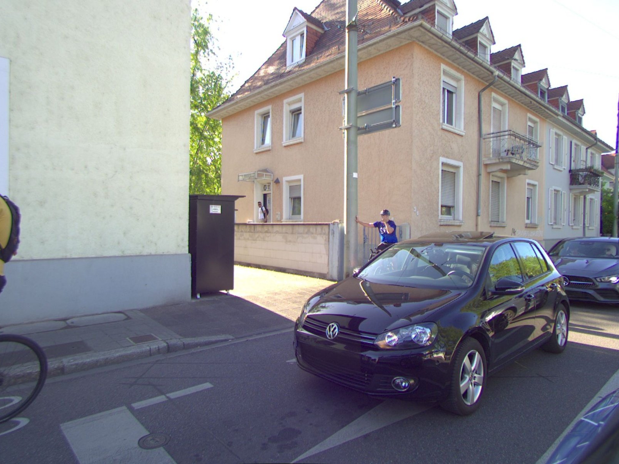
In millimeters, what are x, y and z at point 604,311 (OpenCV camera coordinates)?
(5586, 1445, 7683)

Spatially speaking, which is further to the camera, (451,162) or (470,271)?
(451,162)

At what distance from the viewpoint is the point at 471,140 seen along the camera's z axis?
590 inches

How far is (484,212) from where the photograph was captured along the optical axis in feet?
52.3

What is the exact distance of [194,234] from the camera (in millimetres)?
7323

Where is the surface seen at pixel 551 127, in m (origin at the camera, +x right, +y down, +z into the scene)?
(12.96, -5.40, 21.49)

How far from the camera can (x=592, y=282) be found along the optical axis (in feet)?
26.7

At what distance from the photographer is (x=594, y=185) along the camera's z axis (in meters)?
24.5

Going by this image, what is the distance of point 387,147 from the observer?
1300cm

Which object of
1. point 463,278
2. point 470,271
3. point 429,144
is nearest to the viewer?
point 470,271

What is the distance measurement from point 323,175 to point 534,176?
1157cm

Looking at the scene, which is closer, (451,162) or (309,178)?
(451,162)

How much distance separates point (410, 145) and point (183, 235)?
26.8ft

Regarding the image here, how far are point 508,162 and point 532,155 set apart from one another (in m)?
1.91

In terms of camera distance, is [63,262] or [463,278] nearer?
[463,278]

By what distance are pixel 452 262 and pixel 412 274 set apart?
103 cm

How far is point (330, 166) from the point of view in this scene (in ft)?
48.7

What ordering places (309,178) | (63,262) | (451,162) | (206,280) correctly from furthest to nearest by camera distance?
(309,178), (451,162), (206,280), (63,262)

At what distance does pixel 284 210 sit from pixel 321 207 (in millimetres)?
2268

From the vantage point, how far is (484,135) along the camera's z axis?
1564cm

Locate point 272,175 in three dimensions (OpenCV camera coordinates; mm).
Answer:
(-1696, -2465, 17381)

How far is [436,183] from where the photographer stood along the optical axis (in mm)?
13304

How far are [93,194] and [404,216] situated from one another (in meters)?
9.26
